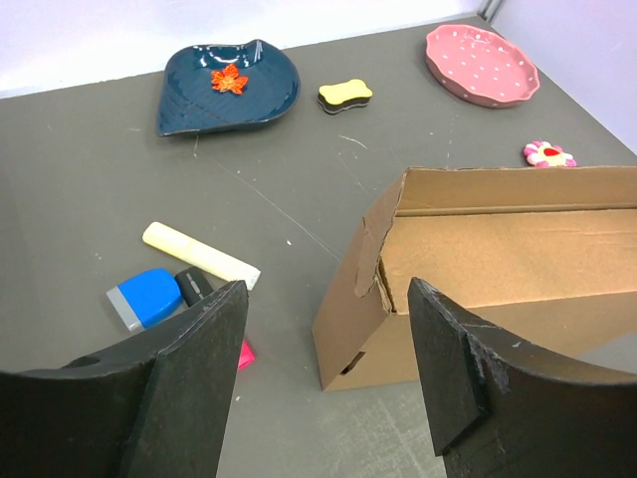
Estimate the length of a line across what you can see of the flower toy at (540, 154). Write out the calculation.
Physical size: about 6.4 cm
Endpoints: (524, 154), (567, 154)
Size in pixels = 567 - 524 = 43 px
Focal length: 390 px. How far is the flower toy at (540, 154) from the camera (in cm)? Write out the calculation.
Distance = focal length * physical size / size in pixels = 390 * 6.4 / 43 = 58.0 cm
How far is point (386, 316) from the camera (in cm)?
19.7
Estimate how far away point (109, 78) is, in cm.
48.8
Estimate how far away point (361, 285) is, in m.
0.194
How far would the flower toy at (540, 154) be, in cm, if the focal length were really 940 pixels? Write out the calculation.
Distance = focal length * physical size / size in pixels = 940 * 6.4 / 43 = 139.9 cm
